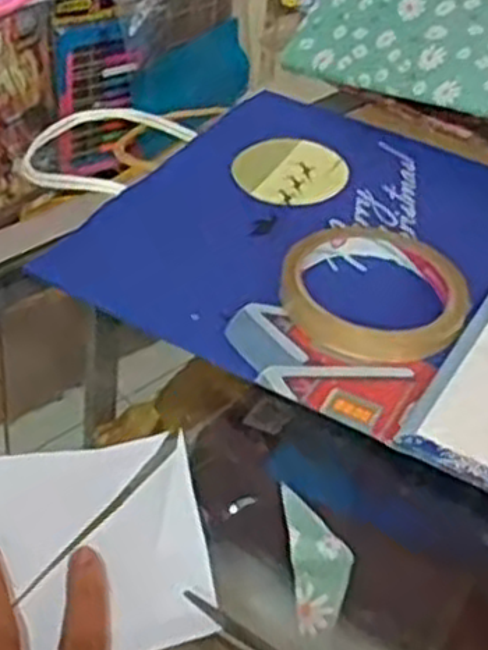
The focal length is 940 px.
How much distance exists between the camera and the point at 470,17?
2.007 ft

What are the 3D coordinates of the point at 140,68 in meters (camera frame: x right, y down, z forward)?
(-0.169, -0.418, 1.495)

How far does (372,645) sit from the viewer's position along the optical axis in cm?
49.5

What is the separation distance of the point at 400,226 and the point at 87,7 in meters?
1.021

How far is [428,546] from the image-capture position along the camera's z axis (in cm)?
51.2

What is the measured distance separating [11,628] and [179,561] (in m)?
0.063

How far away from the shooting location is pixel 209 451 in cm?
58.9

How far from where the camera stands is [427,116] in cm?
64.0

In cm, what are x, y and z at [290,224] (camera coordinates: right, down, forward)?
(2.6, -5.7, 52.5)

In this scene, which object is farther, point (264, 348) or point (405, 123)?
point (405, 123)

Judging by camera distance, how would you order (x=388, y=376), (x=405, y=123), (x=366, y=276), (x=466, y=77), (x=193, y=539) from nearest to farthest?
(x=193, y=539) < (x=388, y=376) < (x=366, y=276) < (x=466, y=77) < (x=405, y=123)

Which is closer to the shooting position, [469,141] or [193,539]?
[193,539]

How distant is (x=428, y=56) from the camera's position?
0.609 meters

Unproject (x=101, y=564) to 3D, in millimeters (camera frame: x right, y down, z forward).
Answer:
(-51, 85, 338)

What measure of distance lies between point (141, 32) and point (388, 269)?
3.608 feet

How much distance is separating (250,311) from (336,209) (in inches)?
4.34

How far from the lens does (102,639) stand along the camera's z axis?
31.5cm

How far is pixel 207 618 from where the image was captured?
326 millimetres

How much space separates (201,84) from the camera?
5.328ft

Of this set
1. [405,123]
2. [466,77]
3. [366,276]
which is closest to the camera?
[366,276]

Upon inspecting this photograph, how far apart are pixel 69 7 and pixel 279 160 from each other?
3.049 ft

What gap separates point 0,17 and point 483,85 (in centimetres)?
89.5
